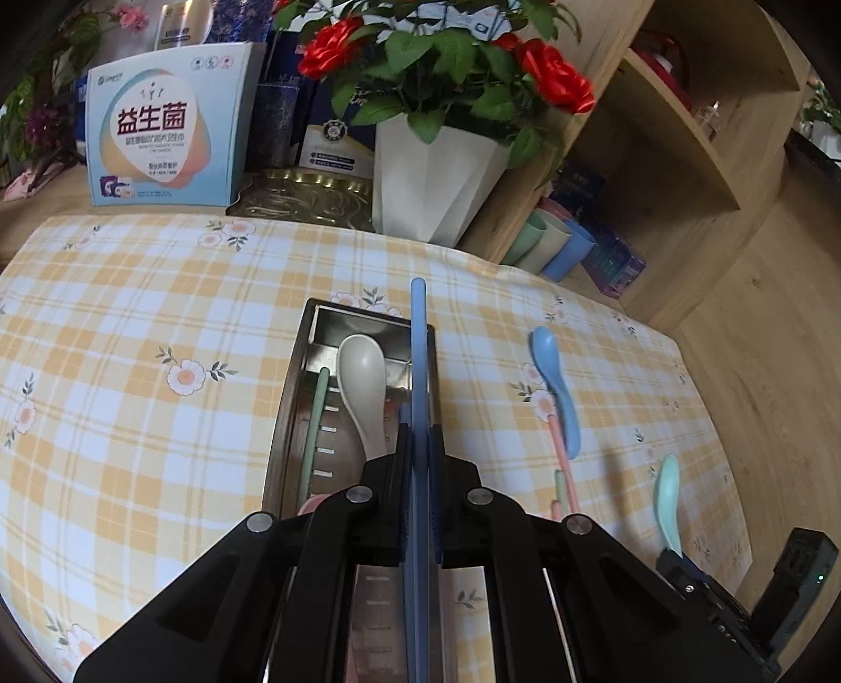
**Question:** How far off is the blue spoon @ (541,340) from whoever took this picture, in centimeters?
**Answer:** around 33.0 cm

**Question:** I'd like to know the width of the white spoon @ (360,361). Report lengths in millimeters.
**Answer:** around 29 mm

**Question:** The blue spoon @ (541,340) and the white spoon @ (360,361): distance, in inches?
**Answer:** around 7.9 in

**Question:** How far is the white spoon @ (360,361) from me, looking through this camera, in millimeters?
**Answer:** around 228 mm

